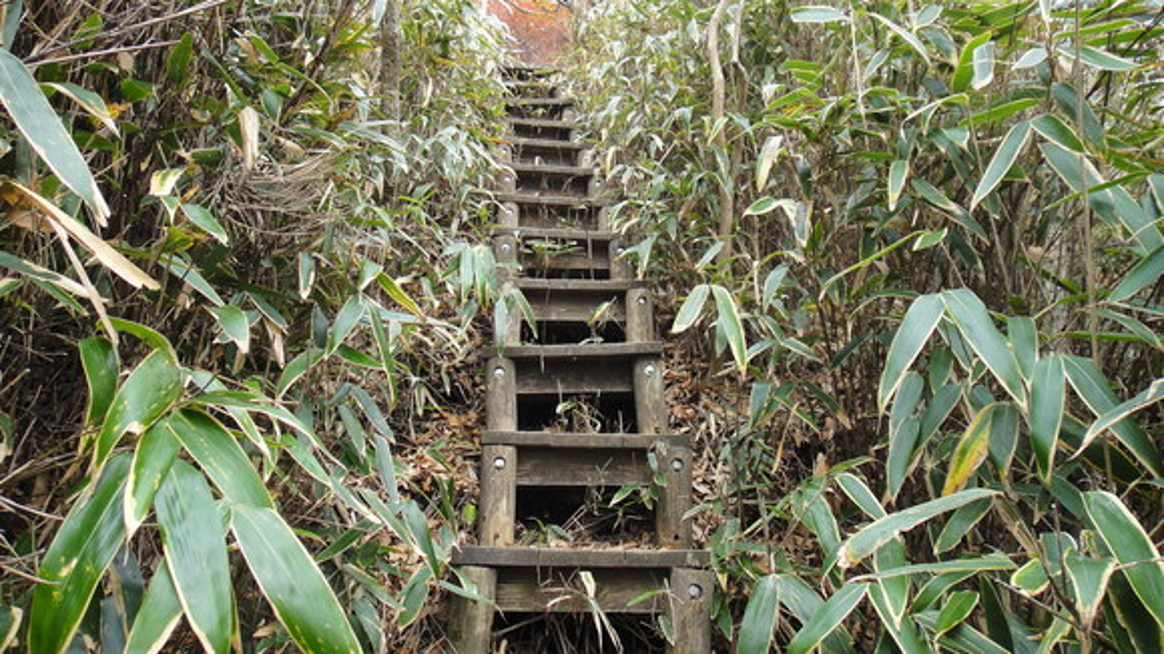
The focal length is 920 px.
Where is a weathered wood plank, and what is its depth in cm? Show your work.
Position in the image: (578, 558)
Edge pixels: (452, 556), (709, 558)
Size in pixels = sqrt((709 - 452)^2 + (558 - 556)^2) = 257 px
True size: about 68.7 cm
Depth = focal length * true size / size in pixels = 920 * 68.7 / 257 = 245.9 cm
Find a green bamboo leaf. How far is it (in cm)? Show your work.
Position in the image: (946, 566)
Edge pixels: (853, 578), (1010, 560)
Size in pixels = sqrt((1010 - 853)^2 + (578 - 560)^2) = 158 px
True size: about 25.0 cm
Depth = focal length * true size / size in pixels = 920 * 25.0 / 158 = 145.6 cm
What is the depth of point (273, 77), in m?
1.968
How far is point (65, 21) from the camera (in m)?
1.544
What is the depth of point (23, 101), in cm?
120.9
